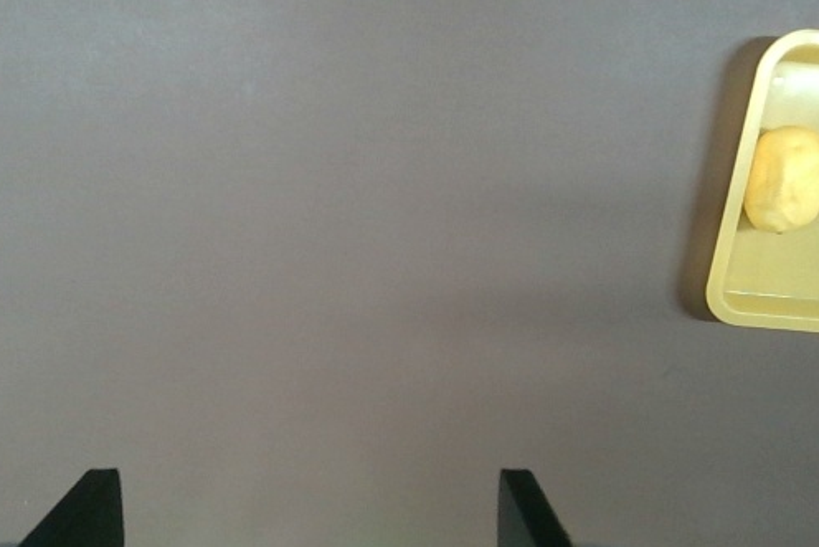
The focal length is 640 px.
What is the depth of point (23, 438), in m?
0.675
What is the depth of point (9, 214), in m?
0.616
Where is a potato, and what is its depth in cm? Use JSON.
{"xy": [793, 167], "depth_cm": 54.2}
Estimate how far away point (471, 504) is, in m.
0.669
